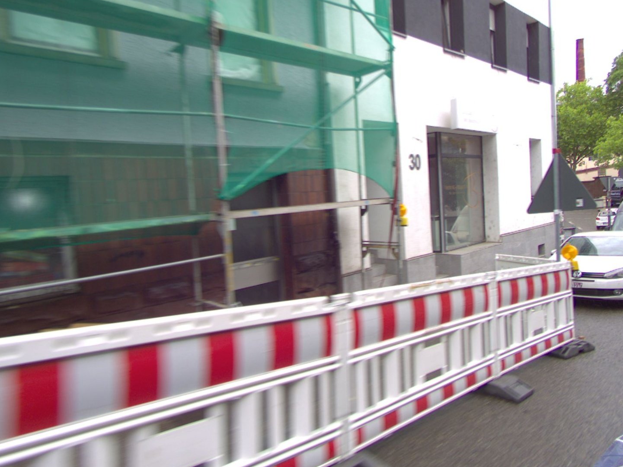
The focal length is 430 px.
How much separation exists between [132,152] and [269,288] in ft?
11.4

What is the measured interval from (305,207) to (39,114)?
3081mm

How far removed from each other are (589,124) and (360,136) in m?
50.6

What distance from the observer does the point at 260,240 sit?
24.6 ft

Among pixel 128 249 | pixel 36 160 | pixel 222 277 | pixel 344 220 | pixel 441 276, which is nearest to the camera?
pixel 36 160

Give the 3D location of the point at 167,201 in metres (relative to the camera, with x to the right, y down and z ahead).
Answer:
(-1.67, -0.36, 4.89)

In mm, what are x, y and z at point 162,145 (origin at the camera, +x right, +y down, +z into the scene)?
(-1680, -954, 4734)

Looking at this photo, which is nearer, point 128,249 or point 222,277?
point 128,249

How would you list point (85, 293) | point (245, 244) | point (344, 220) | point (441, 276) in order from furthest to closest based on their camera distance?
1. point (441, 276)
2. point (245, 244)
3. point (344, 220)
4. point (85, 293)

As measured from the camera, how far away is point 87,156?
13.9 feet

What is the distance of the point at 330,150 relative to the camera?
653 centimetres

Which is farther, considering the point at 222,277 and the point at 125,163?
the point at 222,277

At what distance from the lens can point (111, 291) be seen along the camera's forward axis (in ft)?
15.1

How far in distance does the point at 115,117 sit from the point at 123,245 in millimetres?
1374

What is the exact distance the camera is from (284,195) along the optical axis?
21.4ft

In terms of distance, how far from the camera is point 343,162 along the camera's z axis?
7.07 meters

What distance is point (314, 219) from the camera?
6.75 m

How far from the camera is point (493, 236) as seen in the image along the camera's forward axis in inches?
457

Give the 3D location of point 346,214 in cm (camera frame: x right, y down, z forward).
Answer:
(58, -31, 723)

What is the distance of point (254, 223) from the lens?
25.1ft

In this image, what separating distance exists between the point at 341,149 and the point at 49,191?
14.1 ft

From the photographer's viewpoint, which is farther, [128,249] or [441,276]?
[441,276]

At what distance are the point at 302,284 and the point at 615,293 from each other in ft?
20.3
